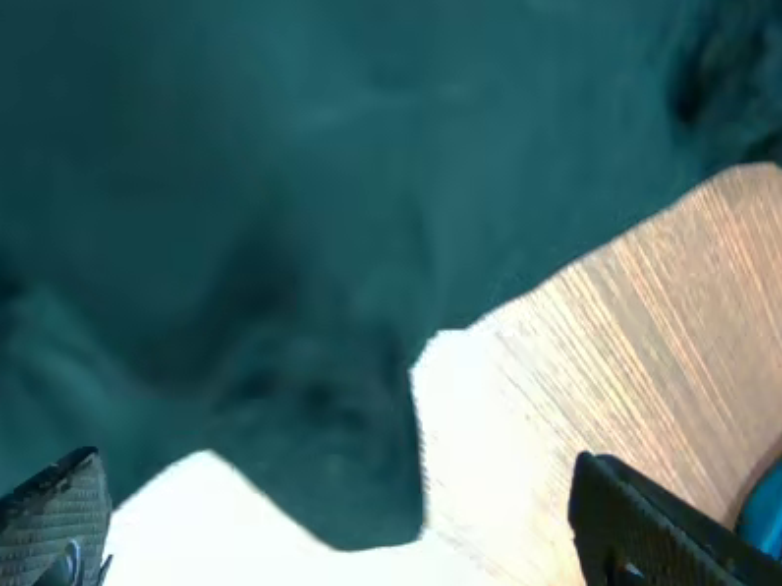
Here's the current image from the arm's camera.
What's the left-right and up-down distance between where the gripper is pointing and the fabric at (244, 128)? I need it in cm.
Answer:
2.5 to the left; 3.5 up
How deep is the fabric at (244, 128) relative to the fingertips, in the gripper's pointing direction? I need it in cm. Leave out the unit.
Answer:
7.2
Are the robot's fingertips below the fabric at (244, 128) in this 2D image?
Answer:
yes
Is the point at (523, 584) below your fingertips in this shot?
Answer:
yes
